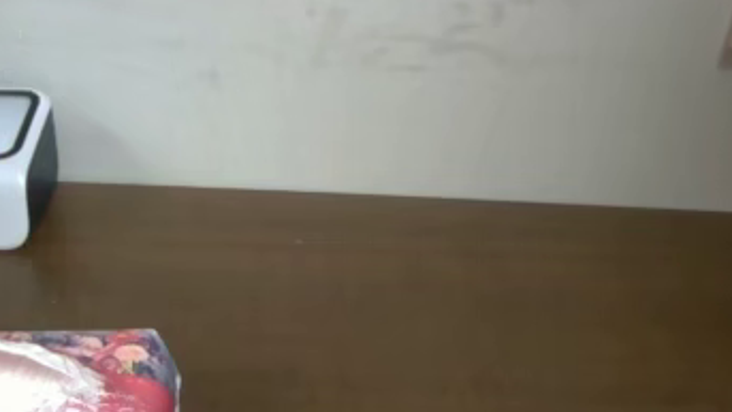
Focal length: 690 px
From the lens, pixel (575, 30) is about 59.5 cm away.
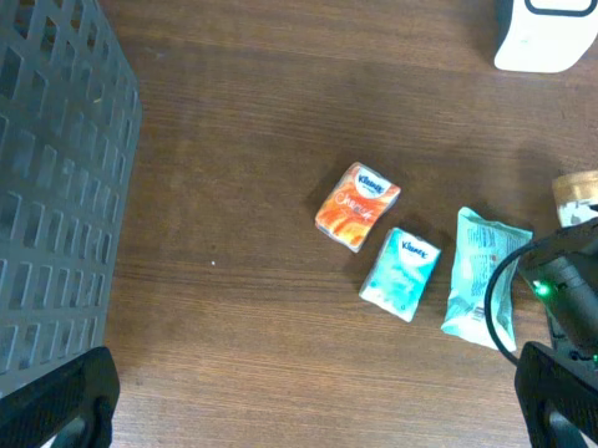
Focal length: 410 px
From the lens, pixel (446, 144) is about 43.0 cm away.
